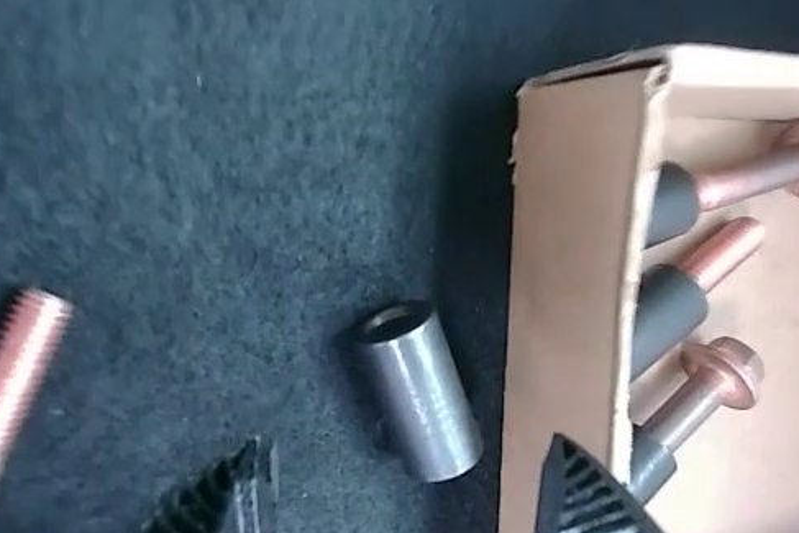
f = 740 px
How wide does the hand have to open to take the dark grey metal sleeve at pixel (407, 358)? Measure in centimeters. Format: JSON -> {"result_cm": 1.9}
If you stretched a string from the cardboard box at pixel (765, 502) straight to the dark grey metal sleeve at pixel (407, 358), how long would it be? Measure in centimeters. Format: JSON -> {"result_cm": 15.3}
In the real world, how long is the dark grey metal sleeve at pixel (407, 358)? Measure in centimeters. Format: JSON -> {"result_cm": 4.4}
